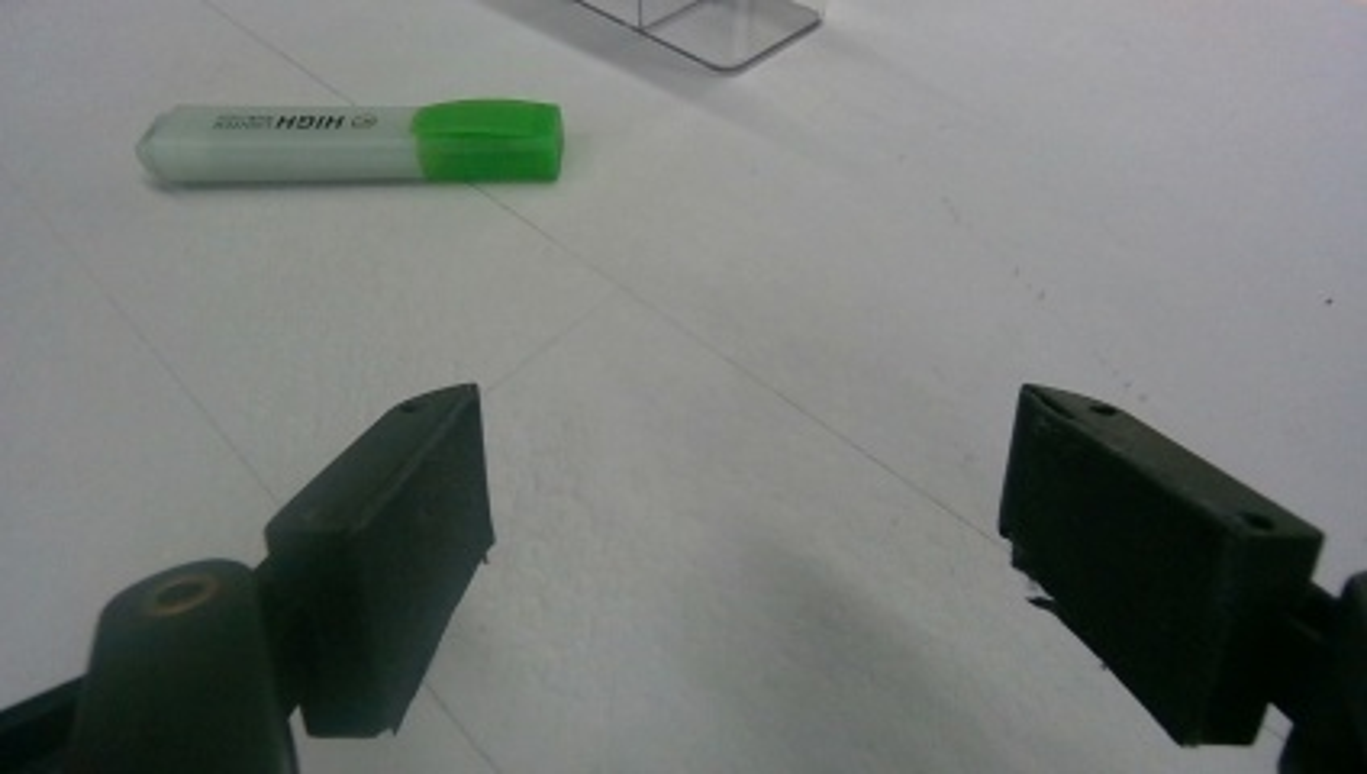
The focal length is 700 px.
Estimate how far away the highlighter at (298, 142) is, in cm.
20.1
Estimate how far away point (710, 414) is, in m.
0.161
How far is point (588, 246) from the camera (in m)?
0.193
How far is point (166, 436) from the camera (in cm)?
15.7
